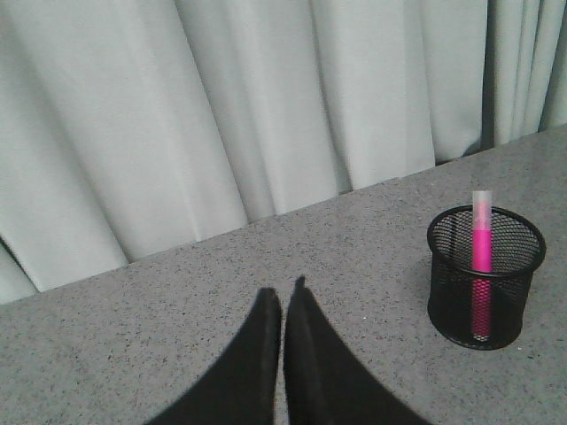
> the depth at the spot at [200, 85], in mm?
Looks like 462 millimetres.
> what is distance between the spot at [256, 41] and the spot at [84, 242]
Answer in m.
About 0.300 metres apart.
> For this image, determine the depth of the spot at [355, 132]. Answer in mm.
I'd say 564 millimetres.
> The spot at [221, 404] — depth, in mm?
Estimated at 64 millimetres.
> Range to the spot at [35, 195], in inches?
Depth: 18.1 inches.
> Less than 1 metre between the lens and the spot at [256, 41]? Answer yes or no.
yes
